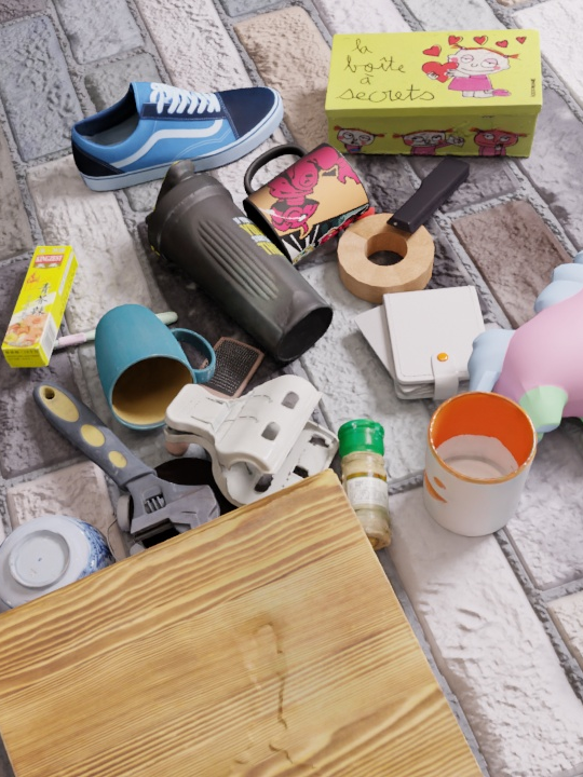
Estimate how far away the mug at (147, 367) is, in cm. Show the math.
Edge pixels: (139, 304), (139, 430)
Physical size across the view ≈ 11.8 cm
Size in pixels = 430 - 304 = 126 px
Focal length ≈ 990 px
Depth = focal length * physical size / size in pixels = 990 * 11.8 / 126 = 92.7 cm
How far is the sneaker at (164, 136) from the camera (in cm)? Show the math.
Edge pixels: (72, 147), (282, 102)
Physical size across the view ≈ 23.4 cm
Size in pixels = sqrt((282 - 72)^2 + (147 - 102)^2) = 215 px
Depth = focal length * physical size / size in pixels = 990 * 23.4 / 215 = 107.7 cm
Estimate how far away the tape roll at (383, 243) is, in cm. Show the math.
Edge pixels: (337, 258), (433, 258)
Physical size across the view ≈ 9.6 cm
Size in pixels = 433 - 337 = 96 px
Depth = focal length * physical size / size in pixels = 990 * 9.6 / 96 = 99.0 cm
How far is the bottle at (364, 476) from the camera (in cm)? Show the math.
Edge pixels: (365, 418), (374, 549)
Physical size across the view ≈ 11.2 cm
Size in pixels = sqrt((374 - 365)^2 + (549 - 418)^2) = 131 px
Depth = focal length * physical size / size in pixels = 990 * 11.2 / 131 = 84.6 cm
